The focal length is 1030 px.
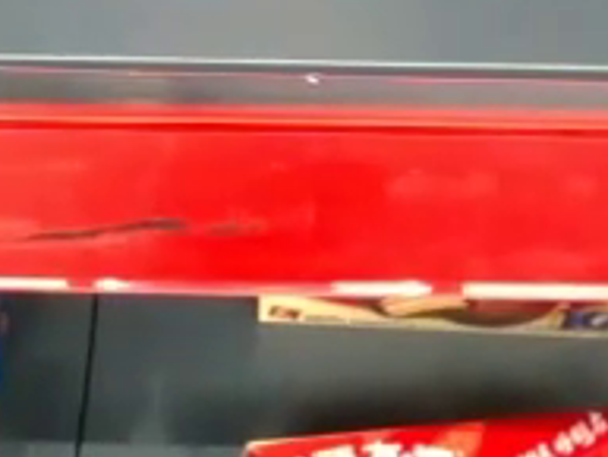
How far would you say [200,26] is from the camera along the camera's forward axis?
27.1 cm

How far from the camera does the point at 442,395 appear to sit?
1.984 feet

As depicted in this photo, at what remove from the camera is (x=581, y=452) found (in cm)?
50.2

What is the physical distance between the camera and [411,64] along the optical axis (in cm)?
26.7

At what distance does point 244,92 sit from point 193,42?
2.0 centimetres

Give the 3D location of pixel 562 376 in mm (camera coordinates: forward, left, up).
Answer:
(608, -146, -83)

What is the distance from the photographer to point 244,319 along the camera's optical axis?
24.99 inches

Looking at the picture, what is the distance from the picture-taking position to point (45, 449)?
1.959 feet

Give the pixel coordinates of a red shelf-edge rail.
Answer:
[322,187]

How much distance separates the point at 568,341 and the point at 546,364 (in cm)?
1.8

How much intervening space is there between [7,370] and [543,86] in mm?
446

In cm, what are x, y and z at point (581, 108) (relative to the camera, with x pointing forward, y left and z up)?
(25.9, -6.8, 3.0)

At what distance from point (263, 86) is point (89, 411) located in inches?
15.35

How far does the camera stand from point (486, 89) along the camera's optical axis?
265 mm

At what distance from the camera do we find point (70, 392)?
61.5 centimetres
